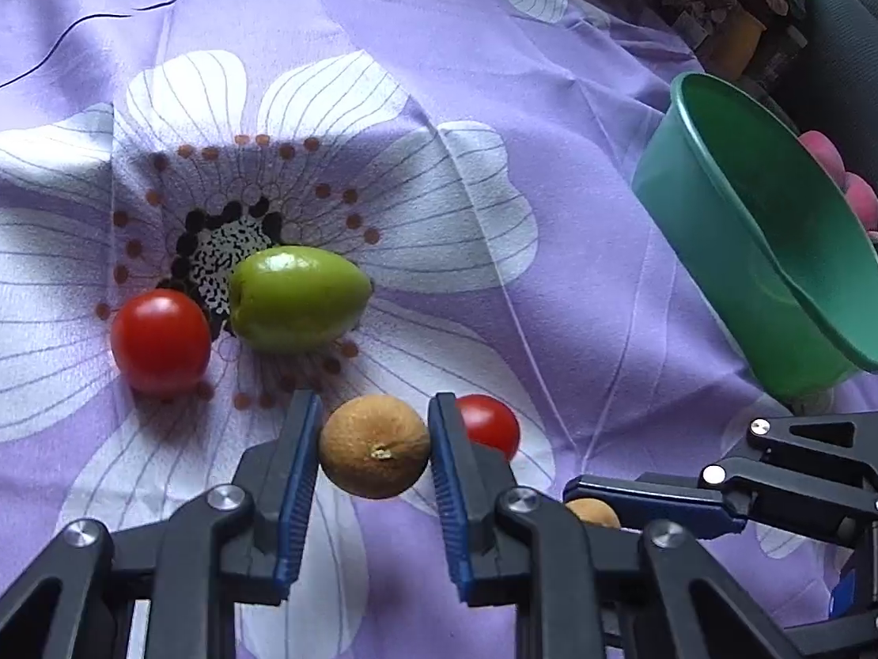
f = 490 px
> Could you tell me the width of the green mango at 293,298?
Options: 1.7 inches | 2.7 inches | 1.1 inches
1.7 inches
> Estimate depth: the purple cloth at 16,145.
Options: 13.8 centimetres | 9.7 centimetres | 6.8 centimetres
13.8 centimetres
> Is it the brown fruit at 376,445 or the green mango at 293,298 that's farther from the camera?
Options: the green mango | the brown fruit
the green mango
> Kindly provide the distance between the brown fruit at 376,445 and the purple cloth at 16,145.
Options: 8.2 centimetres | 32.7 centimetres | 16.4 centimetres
16.4 centimetres
